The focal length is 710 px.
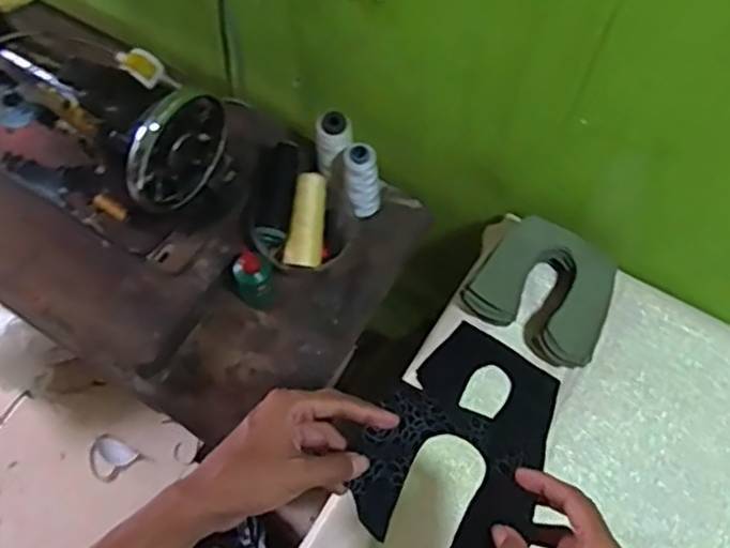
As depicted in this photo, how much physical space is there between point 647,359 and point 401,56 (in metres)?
0.444

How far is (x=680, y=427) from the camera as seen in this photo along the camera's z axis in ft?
2.559

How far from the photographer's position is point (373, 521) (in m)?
0.519

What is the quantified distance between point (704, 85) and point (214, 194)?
58.0cm

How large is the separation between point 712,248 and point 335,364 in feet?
1.413

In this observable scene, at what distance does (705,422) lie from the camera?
0.780 meters

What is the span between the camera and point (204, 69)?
1037 mm

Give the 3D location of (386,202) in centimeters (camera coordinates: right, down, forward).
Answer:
(2.8, -9.1, 90.5)

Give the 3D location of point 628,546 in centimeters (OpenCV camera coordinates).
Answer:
(27.5, 28.4, 73.5)

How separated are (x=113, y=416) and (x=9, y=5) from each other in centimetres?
86.7

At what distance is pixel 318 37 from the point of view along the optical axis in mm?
838

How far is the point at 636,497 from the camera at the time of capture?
0.754 metres

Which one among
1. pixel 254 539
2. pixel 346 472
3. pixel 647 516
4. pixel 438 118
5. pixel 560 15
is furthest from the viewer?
pixel 254 539

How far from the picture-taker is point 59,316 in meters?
0.839

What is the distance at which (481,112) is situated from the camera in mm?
774

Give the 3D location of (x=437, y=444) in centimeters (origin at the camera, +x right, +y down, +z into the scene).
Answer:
(7.9, 18.6, 76.7)

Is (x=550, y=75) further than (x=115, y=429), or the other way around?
(x=115, y=429)

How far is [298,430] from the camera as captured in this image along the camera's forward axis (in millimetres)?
537

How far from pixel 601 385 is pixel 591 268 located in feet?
0.442

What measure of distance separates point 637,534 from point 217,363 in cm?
49.2

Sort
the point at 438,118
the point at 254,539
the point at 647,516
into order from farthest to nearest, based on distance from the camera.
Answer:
the point at 254,539
the point at 438,118
the point at 647,516

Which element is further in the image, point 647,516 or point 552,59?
point 647,516

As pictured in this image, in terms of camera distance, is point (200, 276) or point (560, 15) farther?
point (200, 276)
